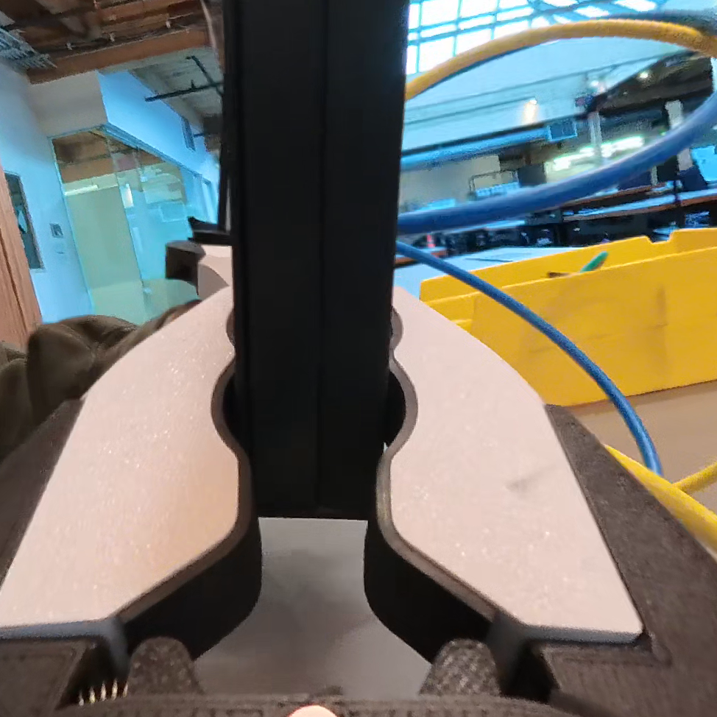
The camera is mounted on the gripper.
If I drew a straight line from the yellow bin at (x=639, y=315) to the black switch at (x=313, y=238), how long would it be?
A. 42.2 cm
B. 13.8 cm
C. 24.2 cm
Answer: A
i need the depth for point (x=66, y=350)
A. 61.4 cm
B. 37.3 cm
Answer: B
depth of the yellow bin at (x=639, y=315)
A. 23.6 cm
B. 45.0 cm
Answer: B
distance camera the black switch at (x=313, y=238)
A. 12.0 cm
B. 25.4 cm
C. 8.2 cm
D. 17.4 cm
Answer: C
Range to point (x=339, y=456)?
A. 86.2 cm
B. 10.0 cm
C. 42.1 cm
D. 20.6 cm
Answer: B
Camera distance of point (x=457, y=425)?
A. 9.1 cm
B. 2.3 cm
C. 4.5 cm
D. 1.1 cm
Answer: A
How far away from the viewer does point (x=531, y=587) sit?
A. 7.0 cm
B. 12.0 cm
Answer: A
Point (x=496, y=667) is how far from the camera?
A. 6.2 cm
B. 22.6 cm
C. 11.8 cm
Answer: A
